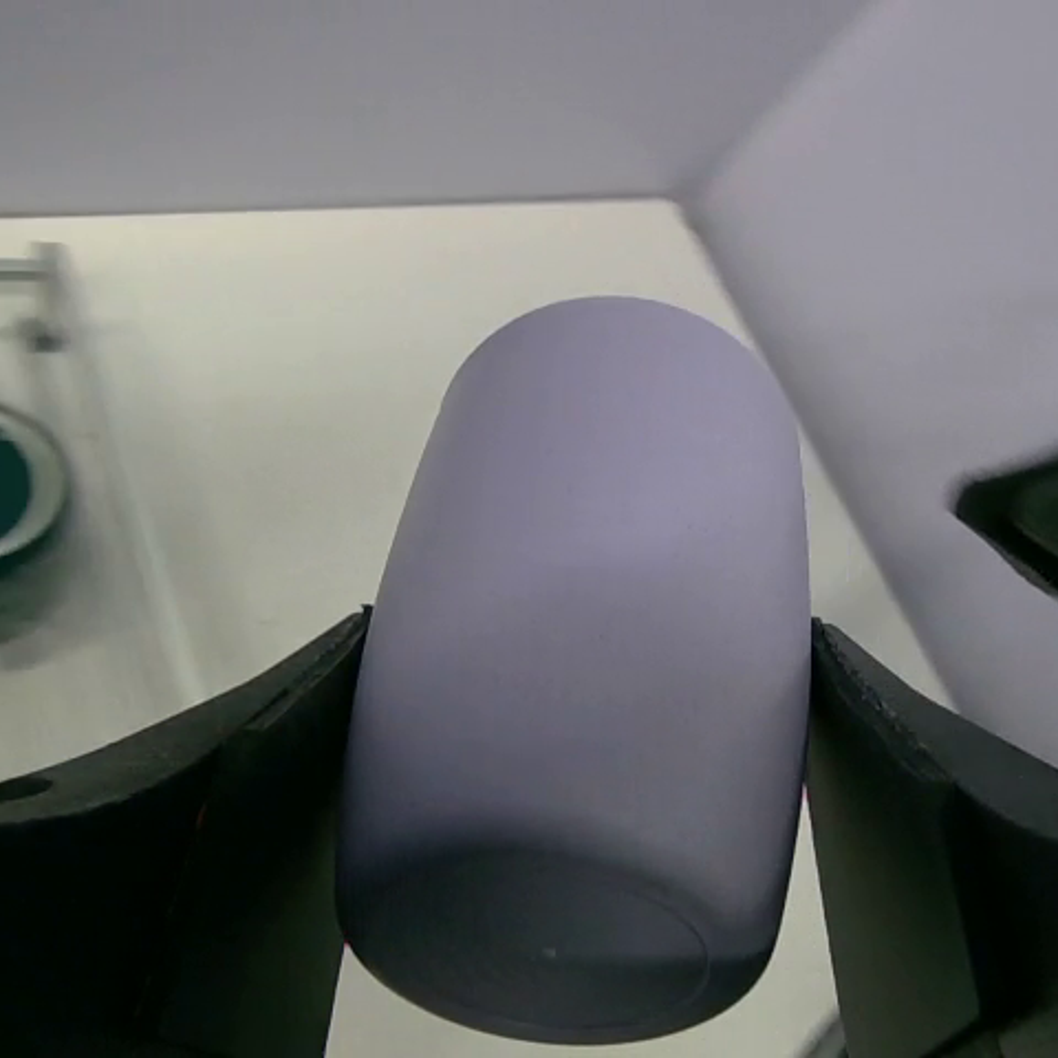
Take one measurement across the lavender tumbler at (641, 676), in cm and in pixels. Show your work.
Physical size ≈ 6.1 cm
Opposite edges: (365, 642), (807, 697)
Size in pixels = √((807 - 365)² + (697 - 642)²) = 445 px
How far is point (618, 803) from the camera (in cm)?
9.6
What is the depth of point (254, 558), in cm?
51.1
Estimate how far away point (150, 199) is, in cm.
54.5
